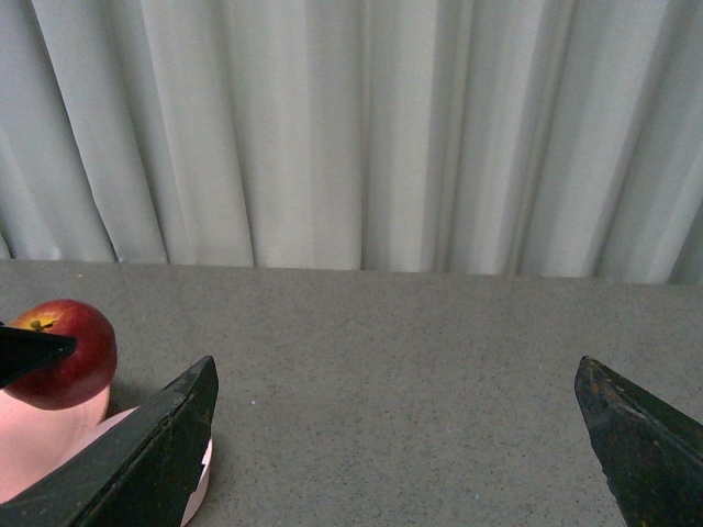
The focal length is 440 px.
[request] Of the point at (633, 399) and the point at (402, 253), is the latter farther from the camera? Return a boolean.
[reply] True
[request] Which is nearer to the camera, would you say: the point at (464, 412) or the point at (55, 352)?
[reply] Pretty sure it's the point at (55, 352).
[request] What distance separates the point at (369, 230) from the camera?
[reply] 0.695 m or so.
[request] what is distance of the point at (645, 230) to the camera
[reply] 0.658 m, roughly.
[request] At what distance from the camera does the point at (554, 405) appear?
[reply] Depth: 0.459 m.
